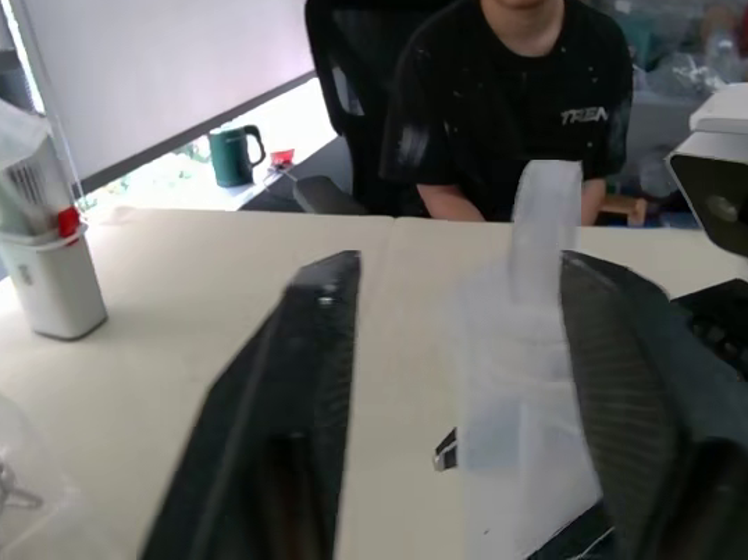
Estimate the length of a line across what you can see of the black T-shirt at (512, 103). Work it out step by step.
Physical size ~ 43.5 cm
Edges: (393, 91), (627, 116)
Size in pixels = sqrt((627 - 393)**2 + (116 - 91)**2) = 235 px
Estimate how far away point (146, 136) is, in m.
1.111
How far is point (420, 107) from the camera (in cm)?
91.2
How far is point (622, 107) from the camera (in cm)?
99.9
